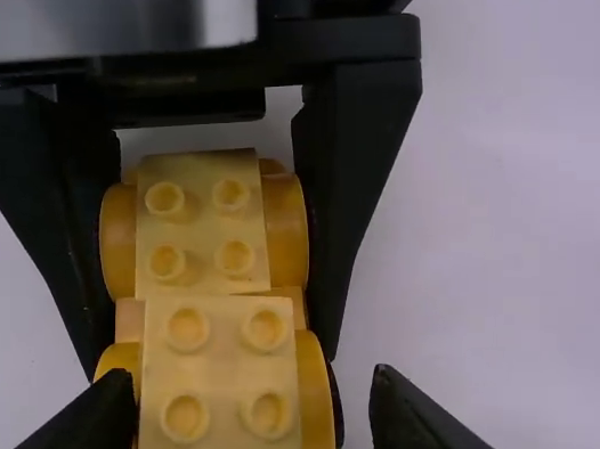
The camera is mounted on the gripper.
Prompt: Determine the left-right offset of the yellow block seen at 220,416 from the fingertips.
Response: Roughly 0.006 m to the left for the yellow block seen at 220,416.

